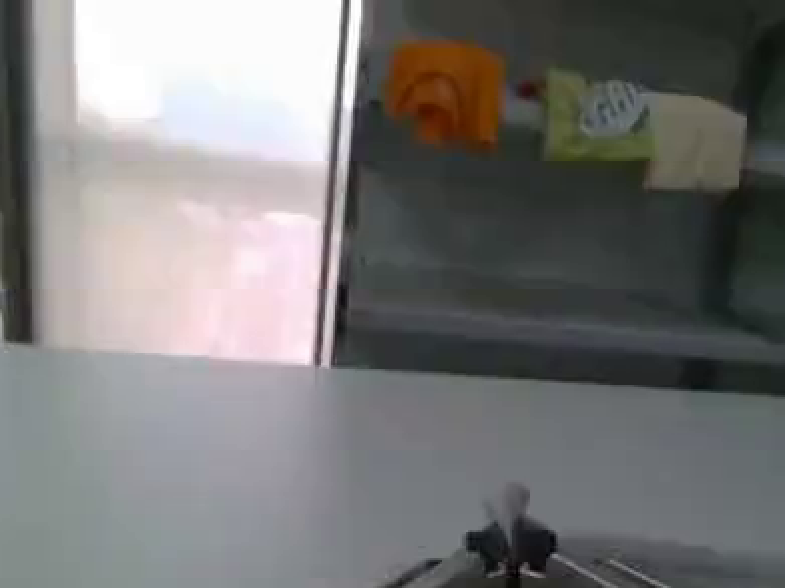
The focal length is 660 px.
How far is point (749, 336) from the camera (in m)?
1.37
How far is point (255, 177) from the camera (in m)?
1.55
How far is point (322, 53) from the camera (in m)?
1.48
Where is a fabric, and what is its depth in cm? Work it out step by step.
Location: (446, 85)
Edge pixels: (386, 91), (500, 96)
Size in the image = sqrt((500 - 386)^2 + (96 - 91)^2) = 114 px
Real size: about 18.1 cm
Distance = focal length * real size / size in the image = 660 * 18.1 / 114 = 104.8 cm
